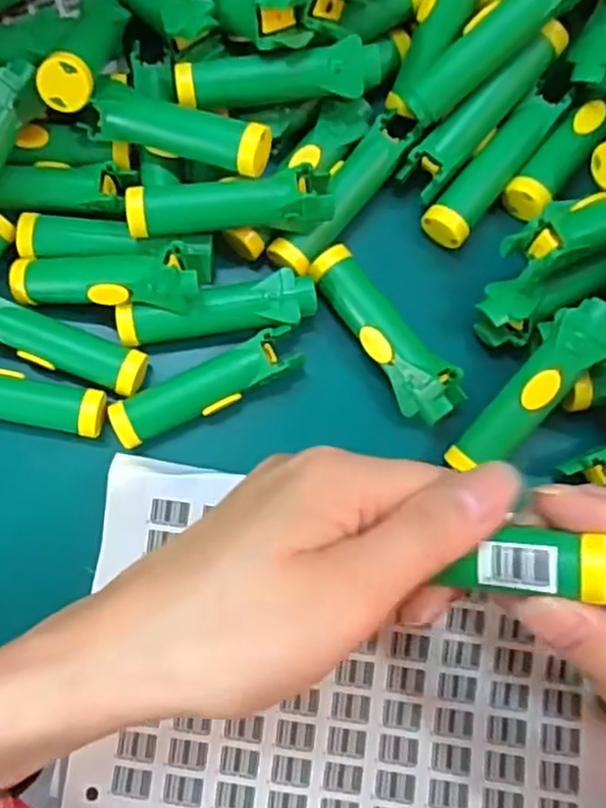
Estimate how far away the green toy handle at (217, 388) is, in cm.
29.2
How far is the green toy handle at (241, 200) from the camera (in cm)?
28.5
